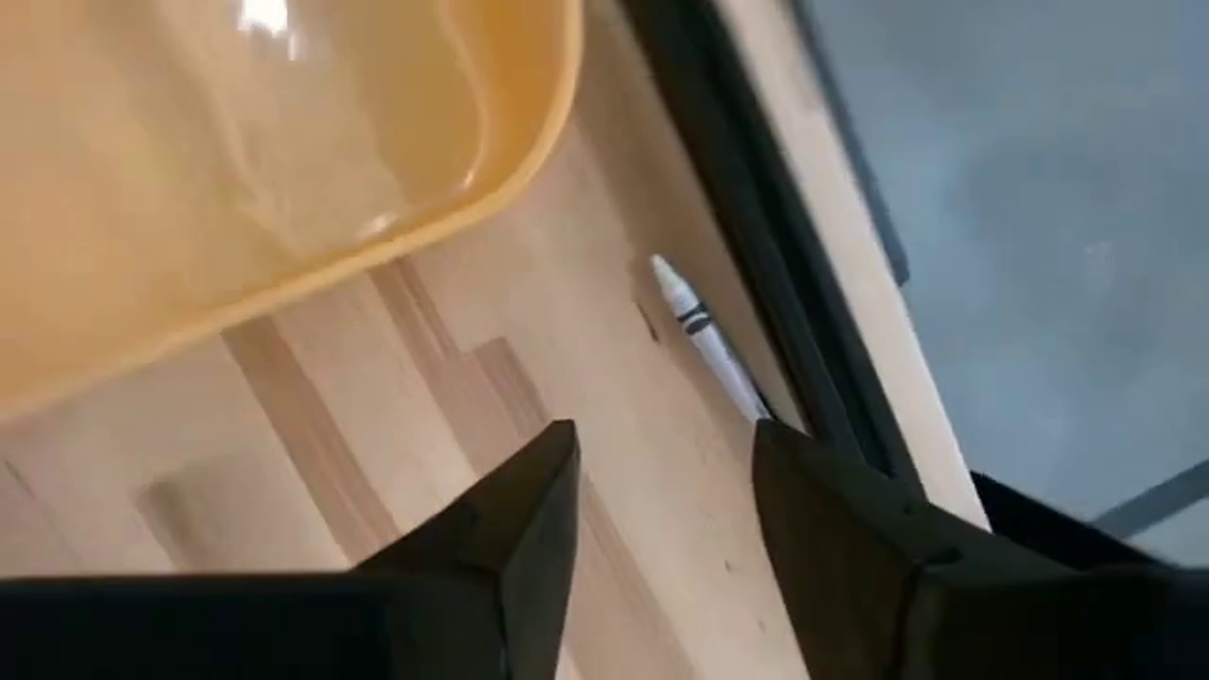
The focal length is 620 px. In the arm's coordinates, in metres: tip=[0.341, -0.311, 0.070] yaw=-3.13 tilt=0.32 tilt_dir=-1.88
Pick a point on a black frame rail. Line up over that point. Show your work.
Black frame rail: at (745, 225)
Spot straight below the gripper: (627, 387)
Offset right in the image ≈ 0.032 m
Offset up in the image ≈ 0.047 m
Image right, in the arm's axes = (cos(yaw), sin(yaw)) = (cos(-3.13), sin(-3.13)) = (-1.000, -0.012)
Image up, in the arm's axes = (-sin(yaw), cos(yaw)) = (0.012, -1.000)
Move = offset right × image right + offset up × image up = 0.032 × (-1.000, -0.012) + 0.047 × (0.012, -1.000) = (-0.031, -0.047) m
Target = tip + move = (0.341, -0.311) + (-0.031, -0.047) = (0.310, -0.358) m
Length of the move = √((-0.031)² + (-0.047)²) = 0.056 m
Already lined up (within 0.02 m)? 0.056 ≥ 0.02, so no
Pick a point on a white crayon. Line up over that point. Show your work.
White crayon: at (703, 348)
Spot straight below the gripper: (627, 387)
Offset right in the image ≈ 0.023 m
Offset up in the image ≈ 0.012 m
Image right, in the arm's axes = (cos(yaw), sin(yaw)) = (cos(-3.13), sin(-3.13)) = (-1.000, -0.012)
Image up, in the arm's axes = (-sin(yaw), cos(yaw)) = (0.012, -1.000)
Move = offset right × image right + offset up × image up = 0.023 × (-1.000, -0.012) + 0.012 × (0.012, -1.000) = (-0.023, -0.012) m
Target = tip + move = (0.341, -0.311) + (-0.023, -0.012) = (0.318, -0.323) m
Length of the move = √((-0.023)² + (-0.012)²) = 0.026 m
Already lined up (within 0.02 m)? 0.026 ≥ 0.02, so no
